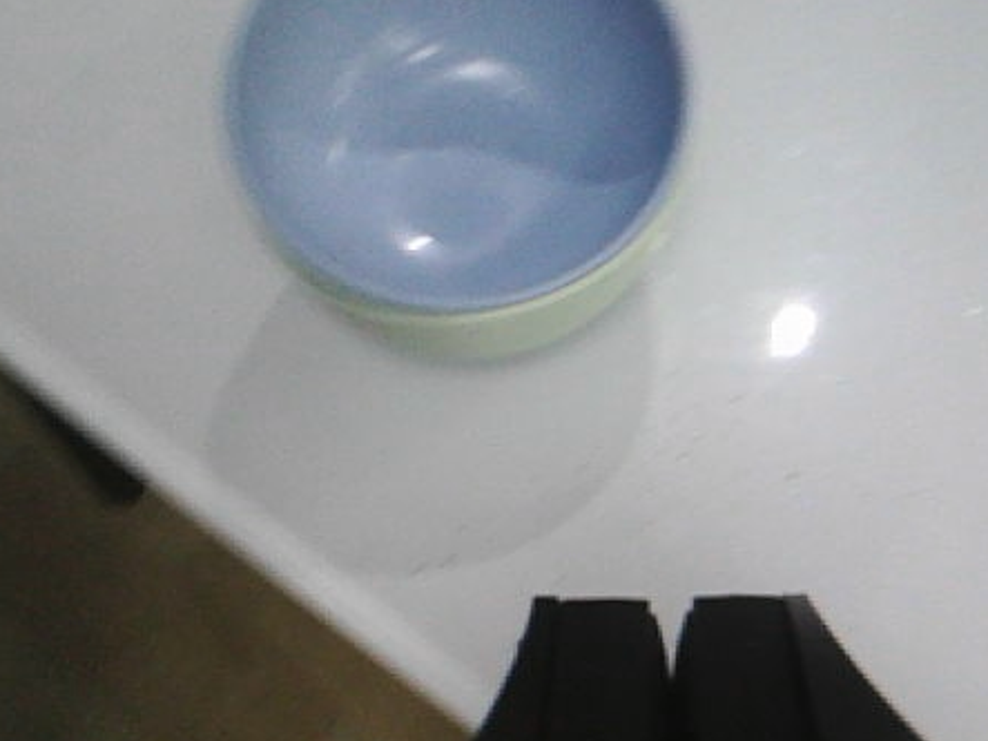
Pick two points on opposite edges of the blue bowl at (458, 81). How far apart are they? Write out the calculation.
True size ≈ 13.0 cm
Opposite edges: (233, 66), (676, 150)
Size in pixels = √((676 − 233)² + (150 − 66)²) = 451 px
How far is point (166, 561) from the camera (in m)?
1.164
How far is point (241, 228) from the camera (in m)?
0.394
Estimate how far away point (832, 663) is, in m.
0.100
